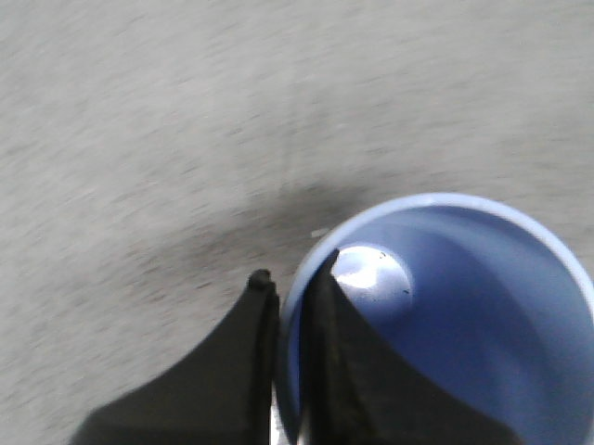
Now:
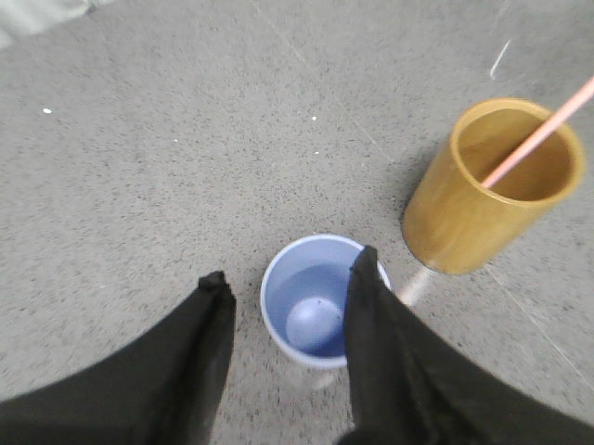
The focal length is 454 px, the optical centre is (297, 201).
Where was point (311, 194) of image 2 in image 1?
out of view
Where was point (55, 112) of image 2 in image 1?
out of view
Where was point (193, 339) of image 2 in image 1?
on the gripper
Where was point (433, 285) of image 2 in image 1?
out of view
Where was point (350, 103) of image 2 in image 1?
out of view
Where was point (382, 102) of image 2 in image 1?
out of view
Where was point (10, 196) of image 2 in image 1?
out of view
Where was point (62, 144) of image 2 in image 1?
out of view
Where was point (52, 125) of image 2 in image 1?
out of view
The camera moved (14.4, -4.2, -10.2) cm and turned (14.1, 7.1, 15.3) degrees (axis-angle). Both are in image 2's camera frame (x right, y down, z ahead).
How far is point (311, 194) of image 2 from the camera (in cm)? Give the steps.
In image 1: out of view, so can't triangulate
Depth ≈ 41.6 cm
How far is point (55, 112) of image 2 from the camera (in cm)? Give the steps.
In image 1: out of view, so can't triangulate
Depth ≈ 45.1 cm
